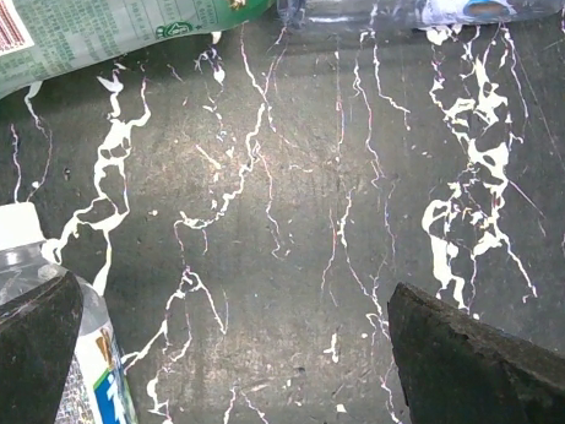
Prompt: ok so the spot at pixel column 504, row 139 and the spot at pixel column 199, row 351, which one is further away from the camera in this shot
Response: The spot at pixel column 504, row 139

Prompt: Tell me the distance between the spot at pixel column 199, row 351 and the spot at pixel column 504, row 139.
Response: 22 centimeters

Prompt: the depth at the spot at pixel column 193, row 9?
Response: 21 centimeters

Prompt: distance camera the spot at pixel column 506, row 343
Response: 10 centimeters

